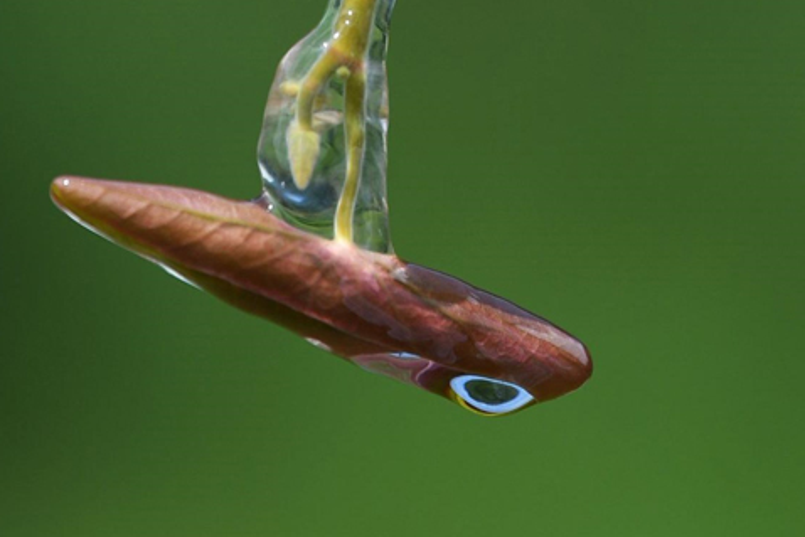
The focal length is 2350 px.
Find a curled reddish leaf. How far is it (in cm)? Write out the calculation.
Position in the image: (339, 293)
Opposite edges: (51, 187), (576, 384)
Size in pixels = sqrt((576 - 51)**2 + (384 - 187)**2) = 561 px
True size ~ 3.4 cm
Distance = focal length * true size / size in pixels = 2350 * 3.4 / 561 = 14.2 cm
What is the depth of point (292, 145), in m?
0.147
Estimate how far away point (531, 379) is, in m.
0.144
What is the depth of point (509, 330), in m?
0.144
